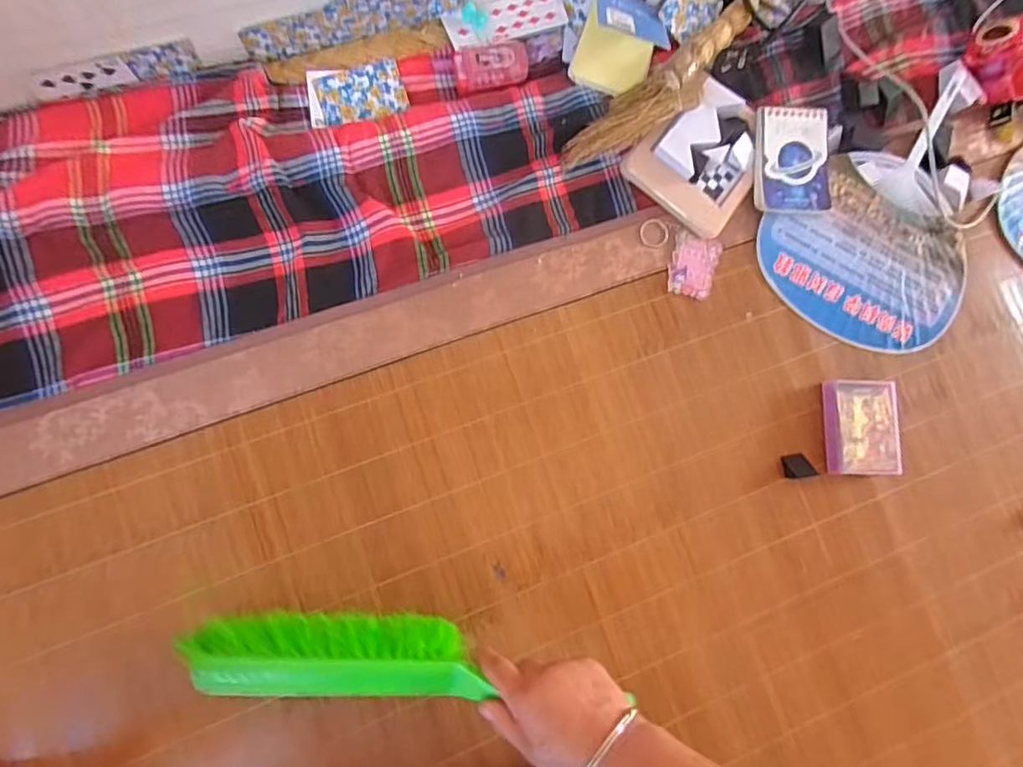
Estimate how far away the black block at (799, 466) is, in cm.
55.6
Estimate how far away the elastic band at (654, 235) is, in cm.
56.9
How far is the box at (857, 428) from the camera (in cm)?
56.5
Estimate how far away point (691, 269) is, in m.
0.571
